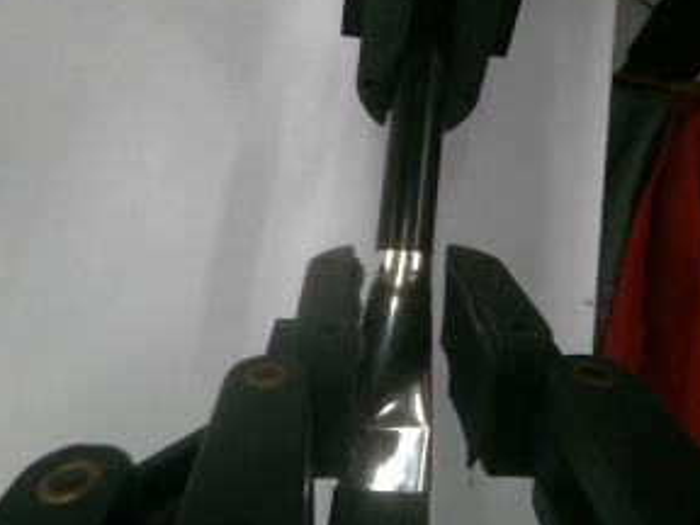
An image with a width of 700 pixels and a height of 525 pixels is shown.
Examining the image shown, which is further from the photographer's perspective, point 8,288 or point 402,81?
point 8,288

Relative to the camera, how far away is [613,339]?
231 millimetres

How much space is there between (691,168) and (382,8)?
23.0 centimetres

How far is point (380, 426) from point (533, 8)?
192 mm

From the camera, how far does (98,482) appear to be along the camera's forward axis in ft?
0.179

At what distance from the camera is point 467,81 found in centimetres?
10.3

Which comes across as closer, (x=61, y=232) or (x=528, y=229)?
(x=61, y=232)

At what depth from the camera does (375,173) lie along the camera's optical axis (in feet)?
0.590

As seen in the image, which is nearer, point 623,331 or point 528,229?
point 528,229

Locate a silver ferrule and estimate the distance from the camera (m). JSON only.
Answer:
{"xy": [394, 453], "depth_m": 0.085}

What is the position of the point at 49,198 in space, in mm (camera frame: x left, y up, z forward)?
(92, 20, 160)

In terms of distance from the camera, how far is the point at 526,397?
7.4 cm

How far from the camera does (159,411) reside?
14.9 cm

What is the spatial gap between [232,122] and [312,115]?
0.090 ft

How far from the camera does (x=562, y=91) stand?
20.2cm

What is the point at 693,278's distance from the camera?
0.733 feet

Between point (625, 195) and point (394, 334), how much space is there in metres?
0.216

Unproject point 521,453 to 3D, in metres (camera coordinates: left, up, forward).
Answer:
(-0.025, -0.028, 0.077)
